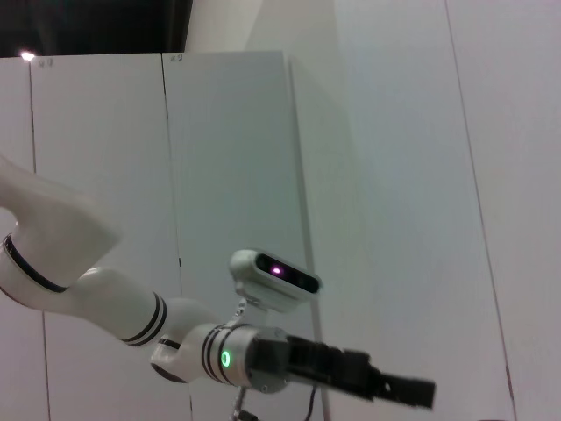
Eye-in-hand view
Is it the case that pixel (227, 140) is closer to the camera than pixel (363, 313)? Format: JSON
Answer: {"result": false}
From the camera, how far is pixel (396, 93)? Report lengths in centimetres. Format: JSON
Answer: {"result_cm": 87}
What is the Euclidean distance between pixel (227, 140) and pixel (26, 330)? Report lengths in centimetres. Format: JSON
Answer: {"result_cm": 65}
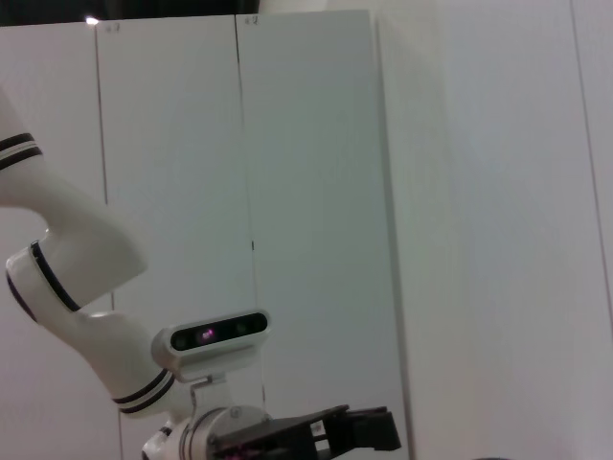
Is it the case that pixel (135, 177) is closer to the camera than pixel (537, 300)? Format: JSON
Answer: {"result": false}
From the camera, how far is pixel (363, 388)? Report lengths in centimetres. Format: JSON
Answer: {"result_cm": 132}
What is the Euclidean distance between pixel (135, 177) and pixel (537, 300)? Report lengths in centimetres. Format: JSON
Answer: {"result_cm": 89}
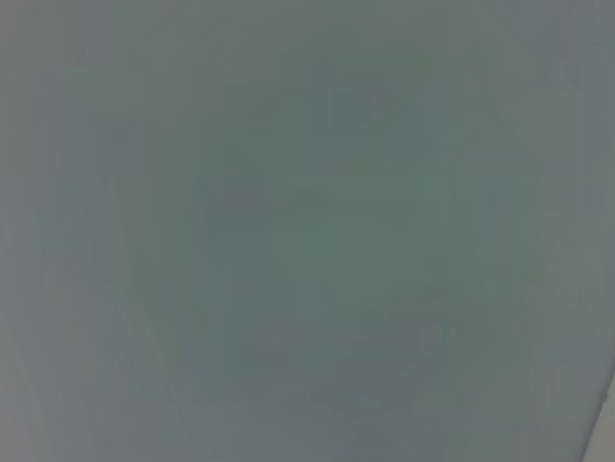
From the camera, how far is pixel (334, 386)? Report lengths in centimetres. Format: JSON
Answer: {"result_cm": 42}
What is the Euclidean distance between pixel (373, 103) and pixel (166, 166)? Report lengths in centimetres. Format: JSON
Answer: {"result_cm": 8}
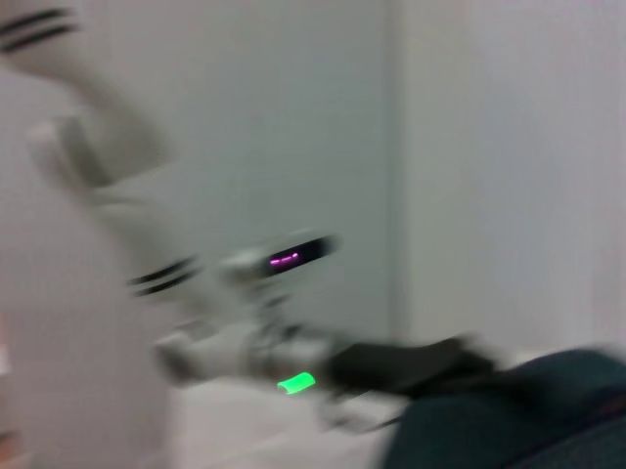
From the camera, how far is pixel (91, 271)? Report lengths in centimetres. Format: JSON
Answer: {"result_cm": 149}
What is the Euclidean distance between pixel (331, 80) and pixel (237, 132)? Report lengths in centimetres. Format: JSON
Answer: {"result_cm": 24}
